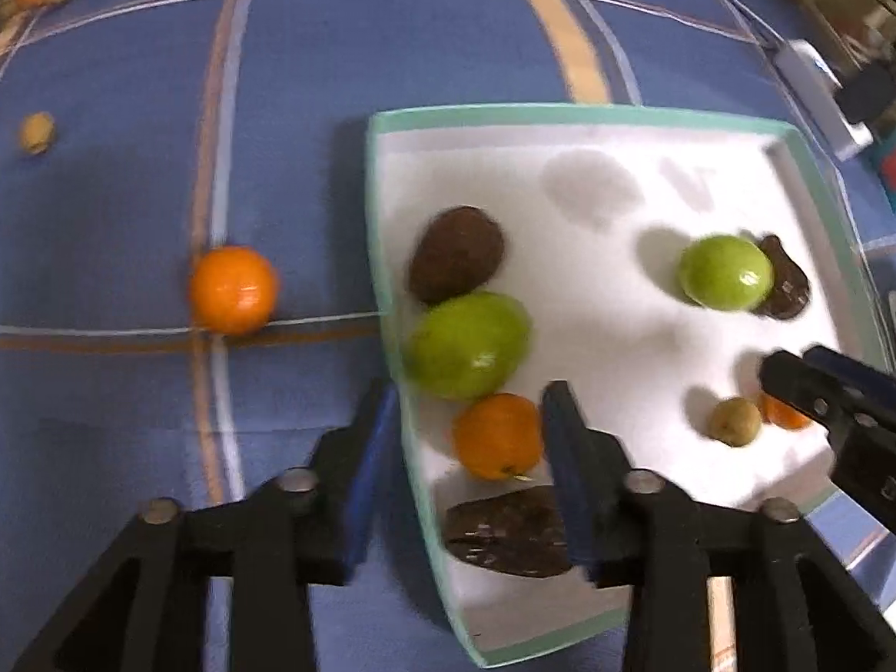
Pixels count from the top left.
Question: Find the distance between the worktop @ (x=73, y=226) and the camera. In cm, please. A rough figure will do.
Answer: Around 18 cm.

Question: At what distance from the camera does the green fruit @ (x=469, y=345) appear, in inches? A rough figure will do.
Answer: Around 6 in.

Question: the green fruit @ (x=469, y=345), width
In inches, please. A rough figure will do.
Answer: Around 2 in.

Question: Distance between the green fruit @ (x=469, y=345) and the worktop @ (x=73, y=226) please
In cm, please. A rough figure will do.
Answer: Around 20 cm.

